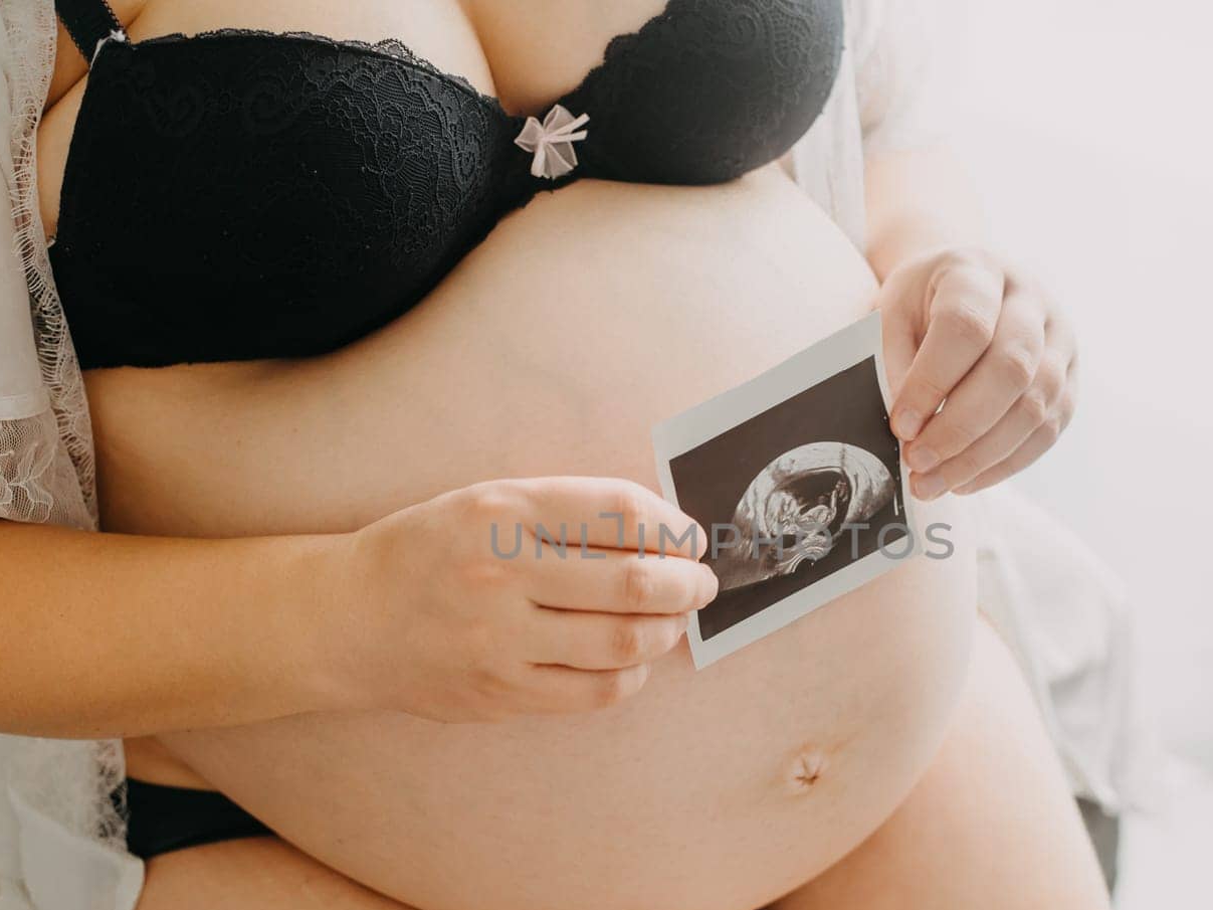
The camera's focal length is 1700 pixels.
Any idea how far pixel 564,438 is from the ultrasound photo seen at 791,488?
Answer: Approximately 3.3 in
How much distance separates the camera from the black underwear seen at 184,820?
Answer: Approximately 27.6 in
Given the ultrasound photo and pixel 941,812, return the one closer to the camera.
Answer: The ultrasound photo
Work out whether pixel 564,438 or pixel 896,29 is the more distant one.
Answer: Pixel 896,29
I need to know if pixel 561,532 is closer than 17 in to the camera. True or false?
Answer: False
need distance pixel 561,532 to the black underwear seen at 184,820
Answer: Approximately 10.2 in
